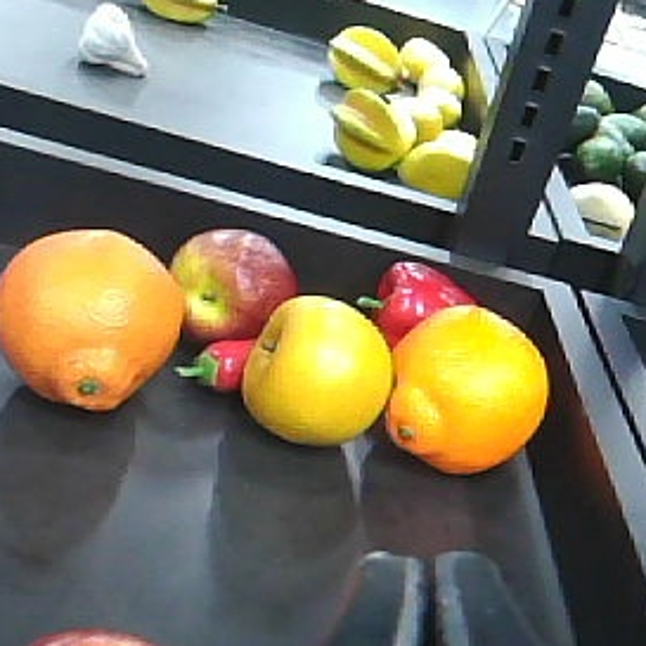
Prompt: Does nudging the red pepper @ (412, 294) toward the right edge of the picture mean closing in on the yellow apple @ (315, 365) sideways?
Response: no

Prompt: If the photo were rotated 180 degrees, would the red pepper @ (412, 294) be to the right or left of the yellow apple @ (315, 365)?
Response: left

